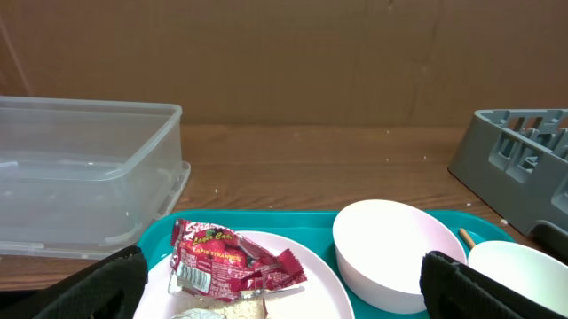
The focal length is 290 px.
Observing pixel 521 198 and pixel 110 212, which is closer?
pixel 110 212

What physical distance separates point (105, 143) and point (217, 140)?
185mm

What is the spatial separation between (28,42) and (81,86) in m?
0.103

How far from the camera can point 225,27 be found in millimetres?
523

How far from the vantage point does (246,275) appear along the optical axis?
0.881 feet

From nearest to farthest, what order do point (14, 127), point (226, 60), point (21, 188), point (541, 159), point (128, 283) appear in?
1. point (128, 283)
2. point (21, 188)
3. point (541, 159)
4. point (14, 127)
5. point (226, 60)

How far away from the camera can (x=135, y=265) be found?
8.9 centimetres

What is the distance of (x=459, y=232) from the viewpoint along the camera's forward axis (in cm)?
34.6

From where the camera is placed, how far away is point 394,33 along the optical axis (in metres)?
0.547

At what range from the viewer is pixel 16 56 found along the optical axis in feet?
1.721

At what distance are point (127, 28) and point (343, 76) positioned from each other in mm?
413

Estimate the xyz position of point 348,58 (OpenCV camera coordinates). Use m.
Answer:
(0.124, -0.200, 0.564)

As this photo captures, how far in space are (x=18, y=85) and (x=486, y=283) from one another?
76.1 cm

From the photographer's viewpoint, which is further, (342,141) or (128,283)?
(342,141)

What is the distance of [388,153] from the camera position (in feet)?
1.725

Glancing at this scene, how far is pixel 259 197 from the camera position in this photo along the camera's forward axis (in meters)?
0.398

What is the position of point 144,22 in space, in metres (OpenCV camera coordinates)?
(-0.251, -0.246, 0.510)

